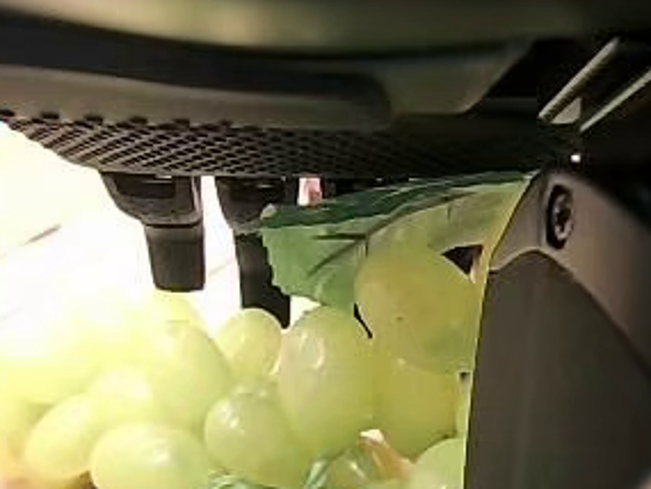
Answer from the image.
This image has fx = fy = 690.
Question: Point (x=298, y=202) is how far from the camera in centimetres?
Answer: ~13.6 cm

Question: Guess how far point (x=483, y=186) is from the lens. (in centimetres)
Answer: ~12.0 cm

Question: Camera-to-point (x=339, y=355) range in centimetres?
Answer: ~14.7 cm

